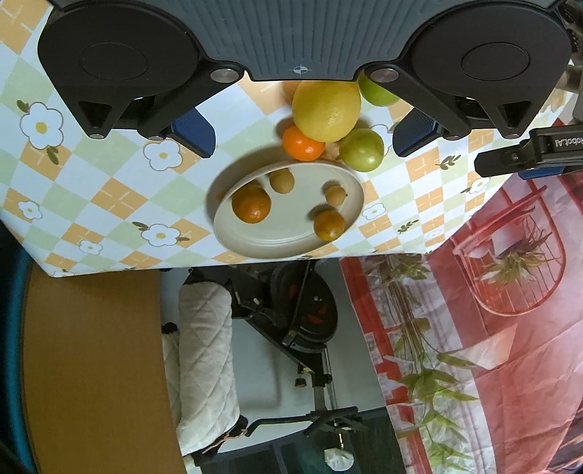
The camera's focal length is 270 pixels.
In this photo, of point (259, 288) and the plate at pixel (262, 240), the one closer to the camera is the plate at pixel (262, 240).
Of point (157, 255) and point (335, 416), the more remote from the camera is point (335, 416).
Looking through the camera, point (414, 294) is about 100.0 centimeters away.
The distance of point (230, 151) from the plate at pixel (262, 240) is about 16.6 centimeters.
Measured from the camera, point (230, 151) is 26.4 centimeters away.
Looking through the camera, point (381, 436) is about 124.6 centimeters away.
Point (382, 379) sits 96.2 centimeters from the camera.
